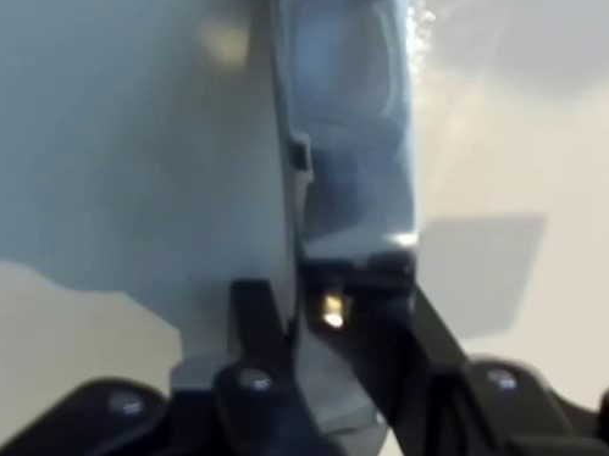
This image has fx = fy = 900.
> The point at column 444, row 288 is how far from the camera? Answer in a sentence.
The point at column 444, row 288 appears at a camera distance of 18.5 cm.
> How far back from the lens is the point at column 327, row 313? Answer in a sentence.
The camera sees the point at column 327, row 313 at a depth of 15.4 cm.
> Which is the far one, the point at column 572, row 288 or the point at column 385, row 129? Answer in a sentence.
Comparing how far the point at column 572, row 288 and the point at column 385, row 129 are from the camera, the farther is the point at column 572, row 288.
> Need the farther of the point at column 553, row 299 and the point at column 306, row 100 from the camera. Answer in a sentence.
Given the point at column 553, row 299 and the point at column 306, row 100, the farther one from the lens is the point at column 553, row 299.
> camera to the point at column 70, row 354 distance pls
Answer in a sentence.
The range from the camera to the point at column 70, row 354 is 17.1 cm.
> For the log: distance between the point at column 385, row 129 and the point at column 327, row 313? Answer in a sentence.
The straight-line distance between the point at column 385, row 129 and the point at column 327, row 313 is 3.2 cm.
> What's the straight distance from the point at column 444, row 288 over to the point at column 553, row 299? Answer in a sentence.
Going straight from the point at column 444, row 288 to the point at column 553, row 299 covers 2.4 cm.
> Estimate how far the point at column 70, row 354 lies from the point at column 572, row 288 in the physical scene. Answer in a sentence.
The 3D distance between the point at column 572, row 288 and the point at column 70, row 354 comes to 10.3 cm.
